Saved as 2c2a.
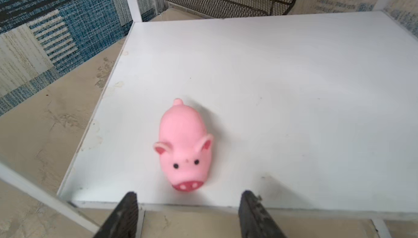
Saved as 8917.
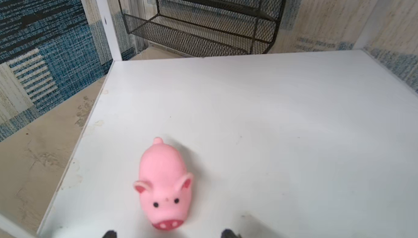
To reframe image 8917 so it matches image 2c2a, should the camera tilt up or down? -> down
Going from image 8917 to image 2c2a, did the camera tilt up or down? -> down
